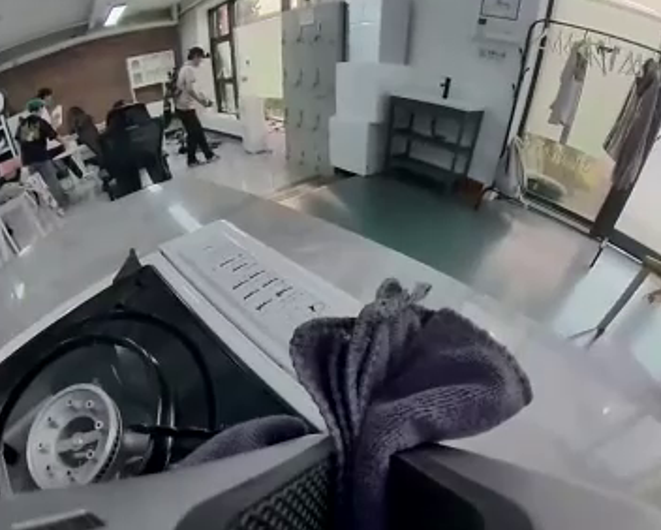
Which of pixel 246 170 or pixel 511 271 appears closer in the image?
pixel 511 271

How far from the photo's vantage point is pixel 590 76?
134.3cm

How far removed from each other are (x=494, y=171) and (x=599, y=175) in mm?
847

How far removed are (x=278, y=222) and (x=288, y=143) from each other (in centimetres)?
321.7

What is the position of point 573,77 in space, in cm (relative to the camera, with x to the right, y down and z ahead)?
(145.4, -123.0, 125.7)

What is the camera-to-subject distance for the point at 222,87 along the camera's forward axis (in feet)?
15.66

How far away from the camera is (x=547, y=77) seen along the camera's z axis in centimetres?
161.4

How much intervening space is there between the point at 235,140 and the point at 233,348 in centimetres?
524.8

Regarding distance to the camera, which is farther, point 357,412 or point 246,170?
point 246,170

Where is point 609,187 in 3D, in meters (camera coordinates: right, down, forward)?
(2.098, -0.674, 1.580)

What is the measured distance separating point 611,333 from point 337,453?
5.904 feet

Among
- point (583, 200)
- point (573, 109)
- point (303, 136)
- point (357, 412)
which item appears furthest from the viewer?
point (303, 136)

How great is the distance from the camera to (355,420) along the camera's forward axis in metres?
0.09

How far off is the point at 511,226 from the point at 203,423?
7.486 feet

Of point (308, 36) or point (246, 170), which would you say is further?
point (246, 170)

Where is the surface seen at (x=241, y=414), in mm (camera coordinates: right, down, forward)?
(-46, 73, 129)

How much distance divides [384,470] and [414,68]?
2853 mm

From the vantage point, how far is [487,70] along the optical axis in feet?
5.80

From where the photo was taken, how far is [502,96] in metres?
1.78

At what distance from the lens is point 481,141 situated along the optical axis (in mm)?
2047

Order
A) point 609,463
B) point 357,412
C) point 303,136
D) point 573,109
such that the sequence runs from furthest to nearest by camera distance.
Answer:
point 303,136 > point 573,109 > point 609,463 > point 357,412

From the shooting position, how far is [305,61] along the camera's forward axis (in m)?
2.55

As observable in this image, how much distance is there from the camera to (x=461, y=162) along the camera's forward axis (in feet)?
6.93
